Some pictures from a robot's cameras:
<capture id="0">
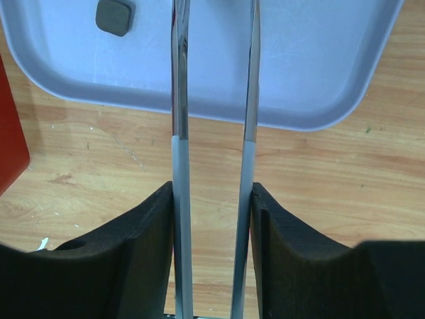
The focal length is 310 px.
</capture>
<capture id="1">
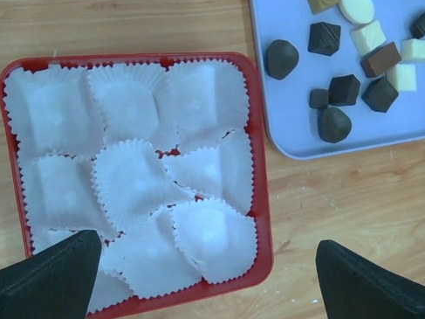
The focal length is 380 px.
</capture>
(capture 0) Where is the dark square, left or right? left
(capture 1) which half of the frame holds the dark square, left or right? right
